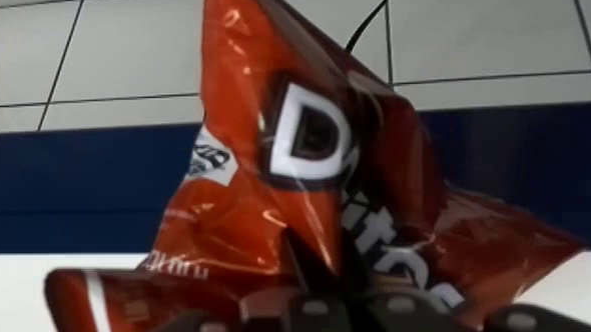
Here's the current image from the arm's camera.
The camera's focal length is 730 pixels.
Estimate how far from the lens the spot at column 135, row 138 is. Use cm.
32.1 cm, roughly.

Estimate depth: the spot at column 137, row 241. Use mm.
It's about 288 mm away.

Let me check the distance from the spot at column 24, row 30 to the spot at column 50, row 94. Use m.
Best guess: 0.153 m.

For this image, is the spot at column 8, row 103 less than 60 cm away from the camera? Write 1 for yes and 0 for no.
0

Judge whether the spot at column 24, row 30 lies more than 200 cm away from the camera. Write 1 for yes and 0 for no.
0

